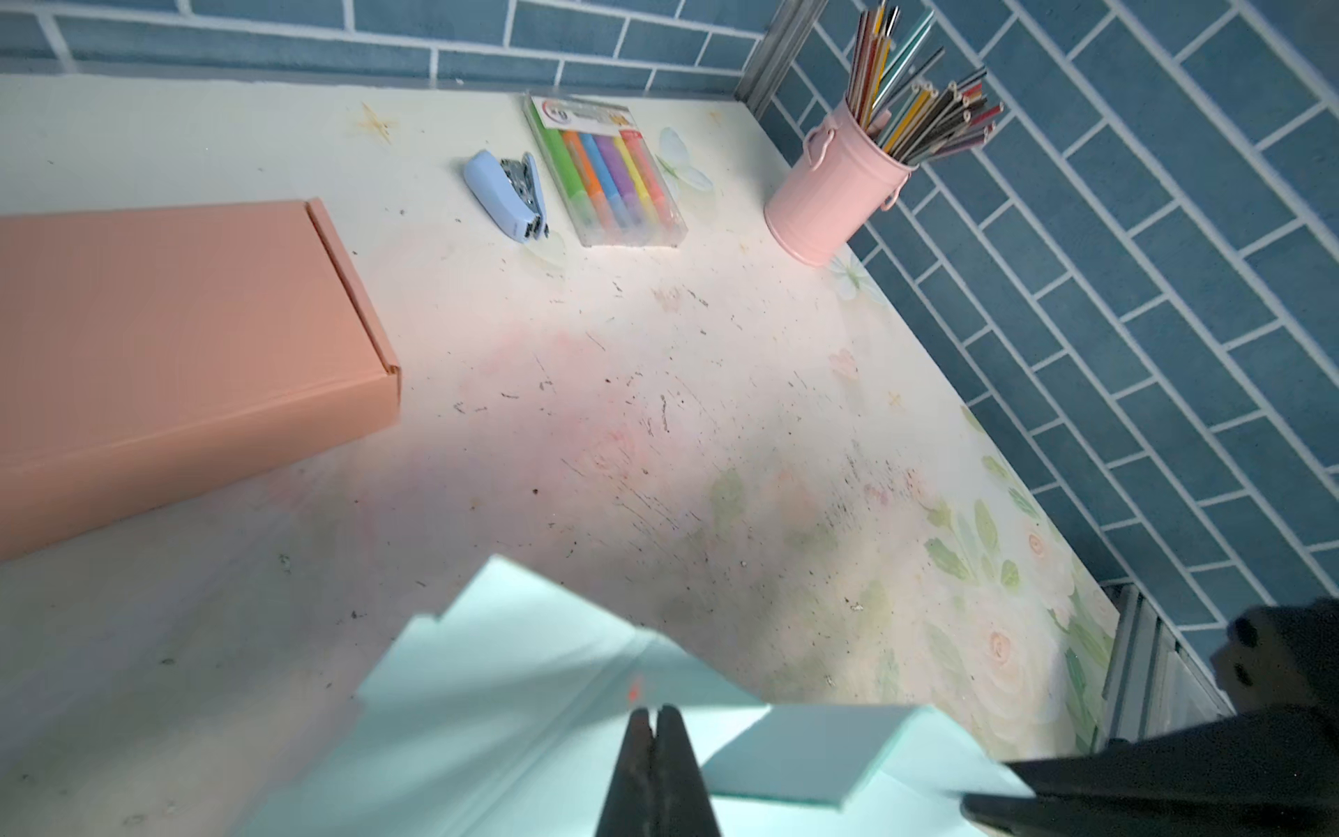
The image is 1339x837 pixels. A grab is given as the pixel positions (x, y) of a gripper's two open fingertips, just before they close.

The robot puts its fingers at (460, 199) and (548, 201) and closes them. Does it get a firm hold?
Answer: Yes

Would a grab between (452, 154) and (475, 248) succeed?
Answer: No

